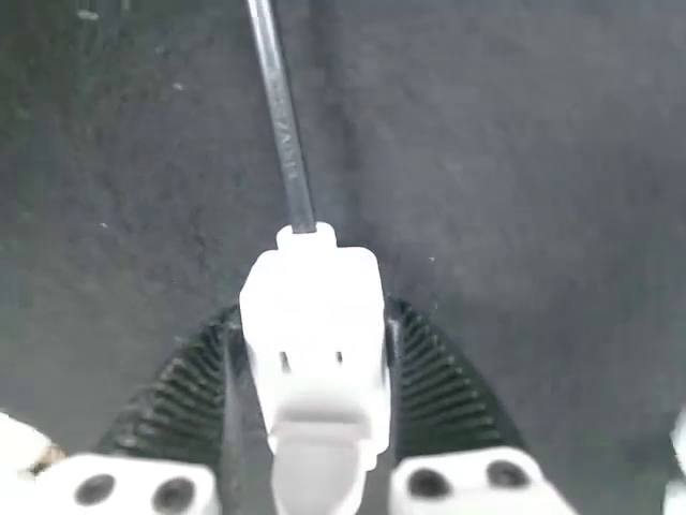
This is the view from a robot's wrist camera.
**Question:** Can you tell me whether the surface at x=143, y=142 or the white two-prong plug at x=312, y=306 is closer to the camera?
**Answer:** white two-prong plug at x=312, y=306

